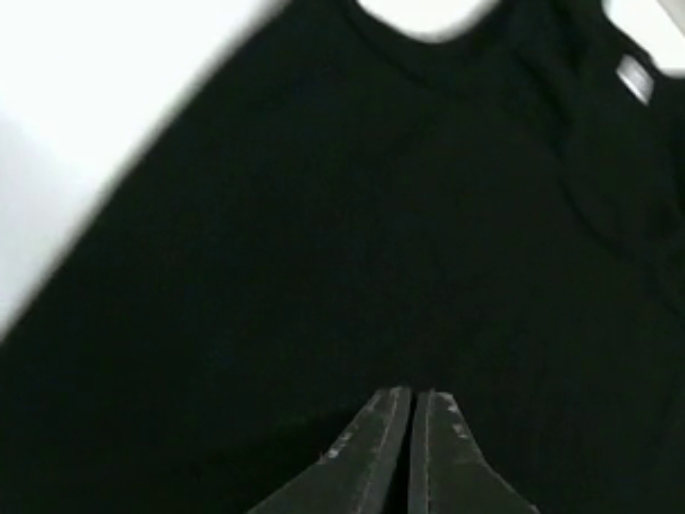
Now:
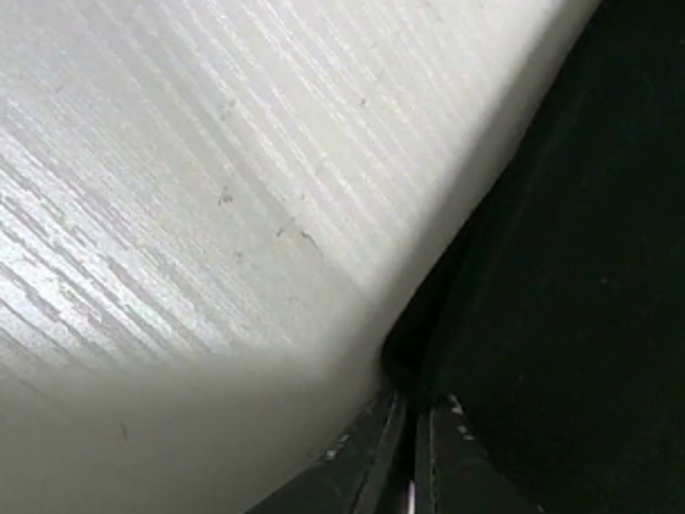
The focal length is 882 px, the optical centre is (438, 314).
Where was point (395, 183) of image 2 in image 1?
[179, 72]
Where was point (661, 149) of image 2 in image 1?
[353, 54]
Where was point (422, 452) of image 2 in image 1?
on the gripper
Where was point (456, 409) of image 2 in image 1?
on the gripper
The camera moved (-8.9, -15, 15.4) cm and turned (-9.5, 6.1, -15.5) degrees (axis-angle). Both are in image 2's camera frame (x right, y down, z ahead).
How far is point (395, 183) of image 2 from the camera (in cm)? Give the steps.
Match in image 1: (179, 72)
Lens distortion: small
With the camera's turn undone = (179, 72) rotated by (9.5, -6.1, 15.5) degrees = (156, -187)
Parallax in y = -187 - 183 = -370 px
Pixels from centre = -187 - 314 = -501 px
Depth = (focal length · move down - pixels from centre · move ahead) / parallax = (882 · (-15) - (-501) · 15.4) / (-370) = (-13230 - (-7715.4)) / (-370) = -5514.6 / (-370) = 14.9 cm
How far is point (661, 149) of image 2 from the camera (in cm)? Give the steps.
Match in image 1: (353, 54)
Lens distortion: small
With the camera's turn undone = (353, 54) rotated by (9.5, -6.1, 15.5) degrees = (349, -146)
Parallax in x = 349 - 661 = -312 px
Pixels from centre = 349 - 438 = -89 px
Depth = (focal length · move right - pixels from centre · move ahead) / parallax = (882 · (-8.9) - (-89) · 15.4) / (-312) = (-7849.8 - (-1370.6)) / (-312) = -6479.2 / (-312) = 20.8 cm
